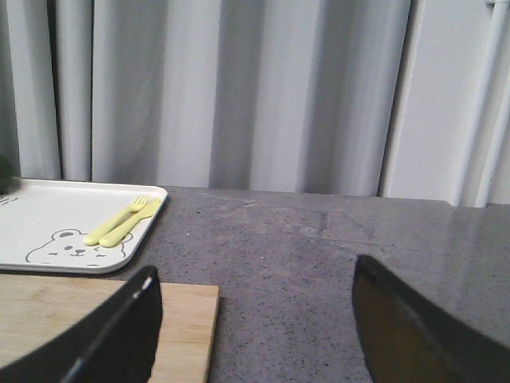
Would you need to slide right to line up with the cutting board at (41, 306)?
No.
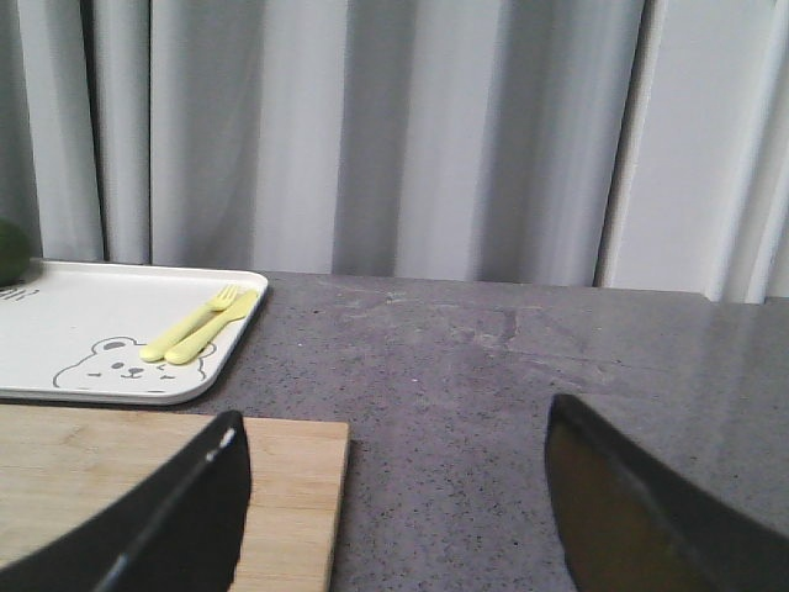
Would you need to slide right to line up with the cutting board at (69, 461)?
No.
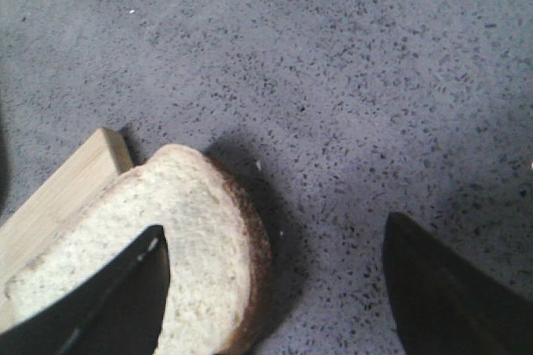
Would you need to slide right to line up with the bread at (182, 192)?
No.
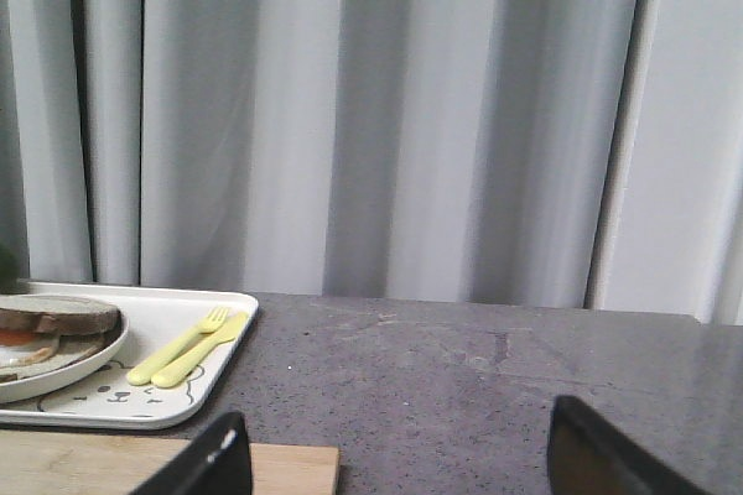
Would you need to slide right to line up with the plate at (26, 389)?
No.
